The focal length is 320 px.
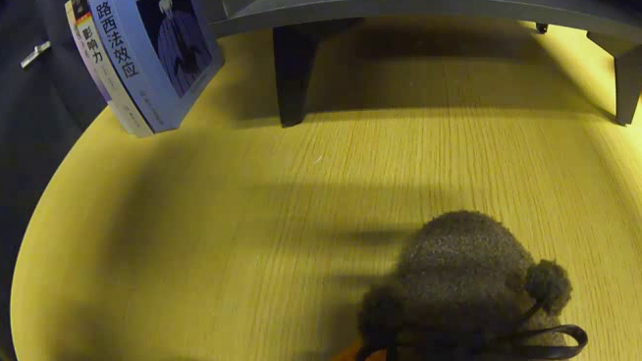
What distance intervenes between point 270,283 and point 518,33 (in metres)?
0.448

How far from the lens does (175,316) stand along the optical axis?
0.609ft

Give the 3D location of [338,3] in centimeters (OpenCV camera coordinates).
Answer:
(0.1, -11.9, 16.3)

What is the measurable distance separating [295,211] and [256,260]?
4.6 cm

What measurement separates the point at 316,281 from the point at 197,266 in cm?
8.9

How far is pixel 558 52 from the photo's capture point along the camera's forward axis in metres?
0.295

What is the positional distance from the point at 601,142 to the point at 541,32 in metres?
0.268

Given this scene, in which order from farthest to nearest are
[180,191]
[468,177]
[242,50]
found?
[242,50] → [180,191] → [468,177]

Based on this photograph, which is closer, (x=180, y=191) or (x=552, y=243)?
(x=552, y=243)

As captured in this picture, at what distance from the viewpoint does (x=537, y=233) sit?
160 millimetres

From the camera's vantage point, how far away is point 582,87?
241 millimetres

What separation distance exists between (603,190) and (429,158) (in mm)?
135

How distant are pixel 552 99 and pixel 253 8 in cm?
27.3

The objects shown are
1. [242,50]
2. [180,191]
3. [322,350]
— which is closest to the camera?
[322,350]

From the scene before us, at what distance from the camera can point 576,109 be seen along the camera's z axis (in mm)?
222

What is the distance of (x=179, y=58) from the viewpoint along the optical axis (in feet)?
1.111

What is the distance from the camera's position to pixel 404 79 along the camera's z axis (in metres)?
0.294

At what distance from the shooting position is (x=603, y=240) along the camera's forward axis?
0.141 meters

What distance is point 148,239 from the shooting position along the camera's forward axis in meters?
0.237

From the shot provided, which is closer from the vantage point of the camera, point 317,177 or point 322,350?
point 322,350

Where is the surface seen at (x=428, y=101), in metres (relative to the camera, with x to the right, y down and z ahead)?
(0.091, -0.081, 0.264)

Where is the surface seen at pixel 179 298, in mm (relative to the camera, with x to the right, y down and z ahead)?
(-105, 88, 194)

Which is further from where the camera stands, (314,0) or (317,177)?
(317,177)
